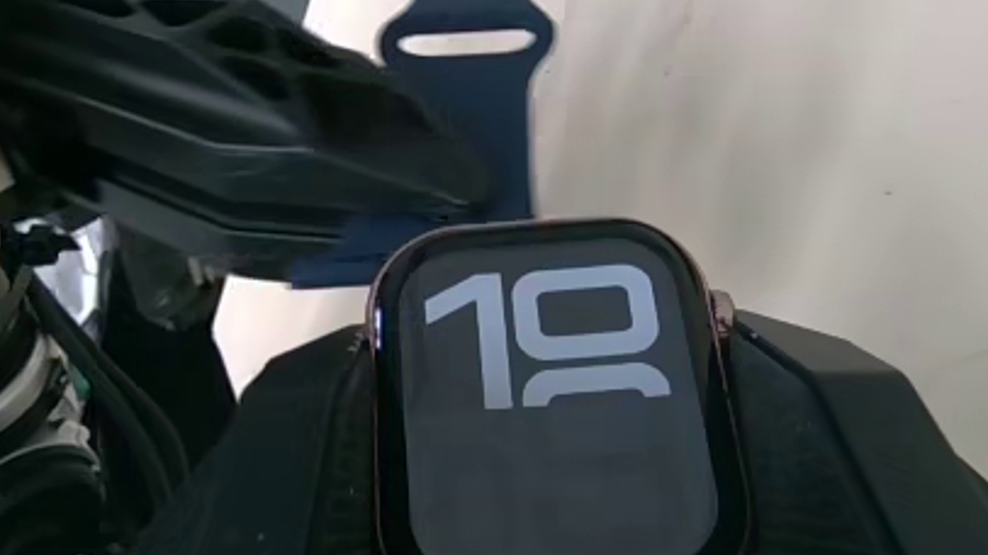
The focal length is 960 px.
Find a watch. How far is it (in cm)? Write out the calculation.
Pixel: (556, 415)
Edge pixels: (376, 437), (730, 412)
Apparent span = √((730 - 376)² + (437 - 412)²) = 355 px
True span ≈ 3.3 cm
Distance = focal length × true span / apparent span = 960 × 3.3 / 355 = 8.9 cm
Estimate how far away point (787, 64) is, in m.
0.190
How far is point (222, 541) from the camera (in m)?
0.065
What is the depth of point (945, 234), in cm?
14.5
